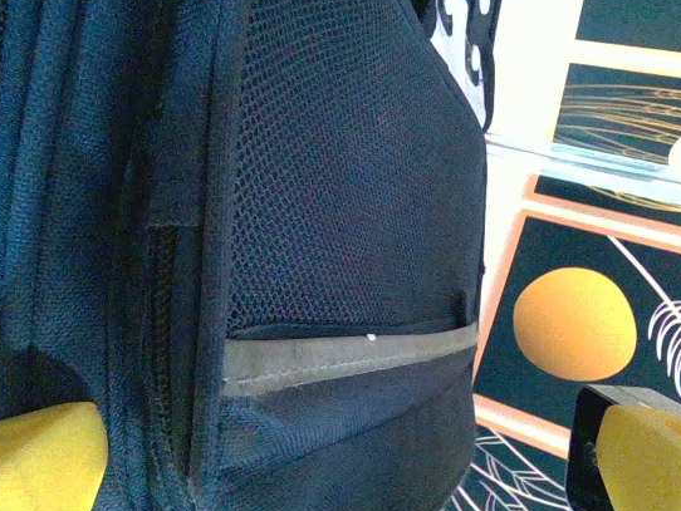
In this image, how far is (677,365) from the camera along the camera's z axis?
722 mm

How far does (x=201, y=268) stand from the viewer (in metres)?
0.08

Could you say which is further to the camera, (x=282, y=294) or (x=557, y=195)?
(x=557, y=195)

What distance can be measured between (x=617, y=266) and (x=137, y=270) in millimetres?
842

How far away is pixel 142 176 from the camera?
8.5cm

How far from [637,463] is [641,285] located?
799mm

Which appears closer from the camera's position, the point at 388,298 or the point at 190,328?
the point at 190,328

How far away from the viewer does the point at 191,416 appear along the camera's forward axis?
0.276 feet

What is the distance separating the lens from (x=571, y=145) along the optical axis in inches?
31.88

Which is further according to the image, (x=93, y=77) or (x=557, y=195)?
(x=557, y=195)

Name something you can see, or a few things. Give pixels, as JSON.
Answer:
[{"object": "mesh pocket", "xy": [343, 157]}]

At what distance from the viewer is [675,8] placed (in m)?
0.50

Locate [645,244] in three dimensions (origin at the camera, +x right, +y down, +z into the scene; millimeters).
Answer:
(481, -18, 778)

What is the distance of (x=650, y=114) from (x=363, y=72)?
27.38 inches

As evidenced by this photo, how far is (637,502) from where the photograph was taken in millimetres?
83

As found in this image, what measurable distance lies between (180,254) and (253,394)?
0.03m

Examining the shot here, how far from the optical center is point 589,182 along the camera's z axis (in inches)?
32.14

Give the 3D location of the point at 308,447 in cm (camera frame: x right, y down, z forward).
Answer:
(-0.7, 4.3, 11.0)
